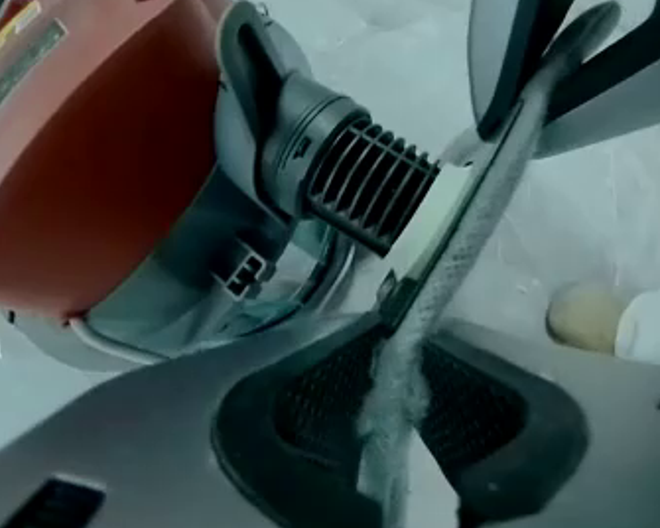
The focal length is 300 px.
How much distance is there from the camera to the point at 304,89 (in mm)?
106

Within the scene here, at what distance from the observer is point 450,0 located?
539mm

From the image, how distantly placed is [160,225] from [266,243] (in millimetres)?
58

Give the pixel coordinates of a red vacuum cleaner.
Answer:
(77, 146)

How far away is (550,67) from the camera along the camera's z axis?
0.223 feet

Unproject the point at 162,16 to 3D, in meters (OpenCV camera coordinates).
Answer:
(-0.061, -0.076, 0.072)

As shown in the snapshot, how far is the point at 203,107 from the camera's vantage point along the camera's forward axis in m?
0.100

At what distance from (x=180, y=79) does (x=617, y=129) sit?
150 mm

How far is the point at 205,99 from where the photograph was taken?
0.099 meters

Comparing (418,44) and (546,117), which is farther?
(418,44)

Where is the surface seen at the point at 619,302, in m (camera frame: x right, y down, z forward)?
(0.468, 0.102, 0.373)

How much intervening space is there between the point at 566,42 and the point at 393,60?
1.951ft

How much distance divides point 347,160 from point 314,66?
0.593m

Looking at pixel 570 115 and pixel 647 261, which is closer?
pixel 570 115

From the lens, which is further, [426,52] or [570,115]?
[426,52]

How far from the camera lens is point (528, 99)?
7.4 cm

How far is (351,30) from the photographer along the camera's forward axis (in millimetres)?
556

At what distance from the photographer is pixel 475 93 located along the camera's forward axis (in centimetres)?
8.7
